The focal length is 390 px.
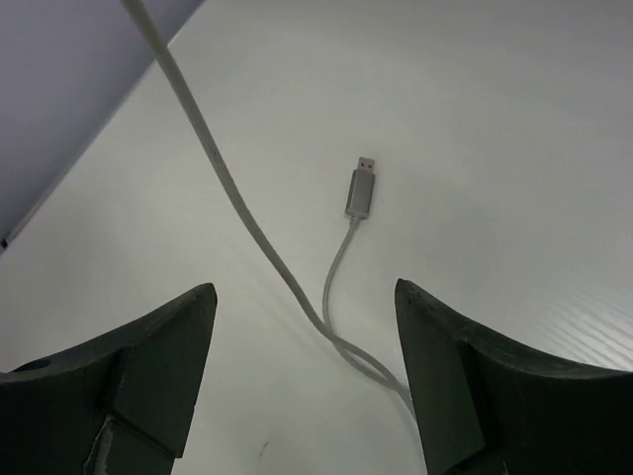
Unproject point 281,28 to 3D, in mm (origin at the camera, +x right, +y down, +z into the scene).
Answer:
(-40, -228, 417)

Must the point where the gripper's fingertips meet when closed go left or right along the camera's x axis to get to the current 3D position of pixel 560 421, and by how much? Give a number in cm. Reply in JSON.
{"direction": "right", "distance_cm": 3.7}

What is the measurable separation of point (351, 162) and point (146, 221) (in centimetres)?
22.1

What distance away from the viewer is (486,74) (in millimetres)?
293

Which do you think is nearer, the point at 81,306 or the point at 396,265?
the point at 396,265

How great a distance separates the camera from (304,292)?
0.292m

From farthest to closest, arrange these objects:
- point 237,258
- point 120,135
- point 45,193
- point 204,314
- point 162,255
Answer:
point 45,193 → point 120,135 → point 162,255 → point 237,258 → point 204,314

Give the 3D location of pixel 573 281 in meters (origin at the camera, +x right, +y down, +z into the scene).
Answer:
(0.146, 0.024, 0.222)

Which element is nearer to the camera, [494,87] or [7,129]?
[494,87]

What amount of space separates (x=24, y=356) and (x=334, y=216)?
1.190ft

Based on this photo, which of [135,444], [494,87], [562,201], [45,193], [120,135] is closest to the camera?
[135,444]

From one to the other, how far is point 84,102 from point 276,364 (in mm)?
459

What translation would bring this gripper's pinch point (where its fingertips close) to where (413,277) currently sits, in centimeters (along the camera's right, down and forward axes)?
(6.9, 0.6, 11.3)

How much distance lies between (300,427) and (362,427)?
0.043 metres

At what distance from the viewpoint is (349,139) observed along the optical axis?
32.5 cm

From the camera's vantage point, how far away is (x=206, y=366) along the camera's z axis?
0.304 metres

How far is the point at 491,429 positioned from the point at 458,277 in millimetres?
190

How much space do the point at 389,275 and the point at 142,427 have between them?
20.2cm

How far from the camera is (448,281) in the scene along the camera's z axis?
0.825 feet

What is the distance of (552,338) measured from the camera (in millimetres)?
217

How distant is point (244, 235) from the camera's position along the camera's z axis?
335 millimetres

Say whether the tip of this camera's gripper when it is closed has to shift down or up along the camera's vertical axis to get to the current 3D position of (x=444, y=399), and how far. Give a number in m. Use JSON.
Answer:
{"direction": "down", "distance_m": 0.020}

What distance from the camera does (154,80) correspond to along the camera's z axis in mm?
487

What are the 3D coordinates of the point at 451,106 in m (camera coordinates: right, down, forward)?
(0.101, -0.102, 0.296)

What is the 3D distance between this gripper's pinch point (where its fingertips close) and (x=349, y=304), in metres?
0.130

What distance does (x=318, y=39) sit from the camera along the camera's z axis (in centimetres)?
38.6

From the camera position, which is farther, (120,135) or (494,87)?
(120,135)
